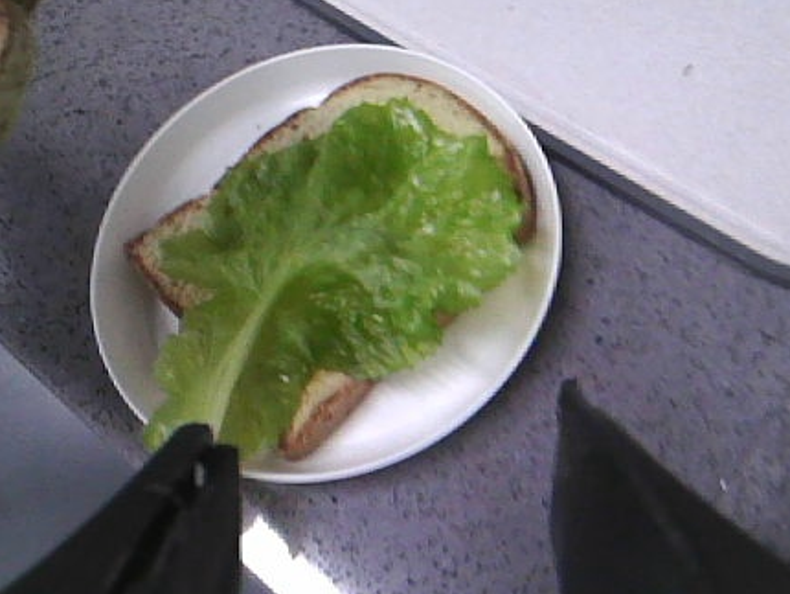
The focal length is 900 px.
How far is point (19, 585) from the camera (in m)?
0.078
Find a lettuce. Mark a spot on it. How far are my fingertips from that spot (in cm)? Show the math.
Where the fingertips would meet: pixel (395, 484), depth ≈ 11.7 cm
Lettuce: pixel (368, 230), depth ≈ 31.5 cm
Ahead = object depth − fingertip depth = 31.5 − 11.7 = 19.8 cm
Right of the fingertips ≈ -0.4 cm
Down from the fingertips ≈ -3.4 cm
Straight-line distance = √(ahead² + right² + down²) = √(19.8² + (-0.4)² + (-3.4)²) = 20.1 cm
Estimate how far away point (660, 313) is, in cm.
32.7
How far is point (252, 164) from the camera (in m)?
0.360
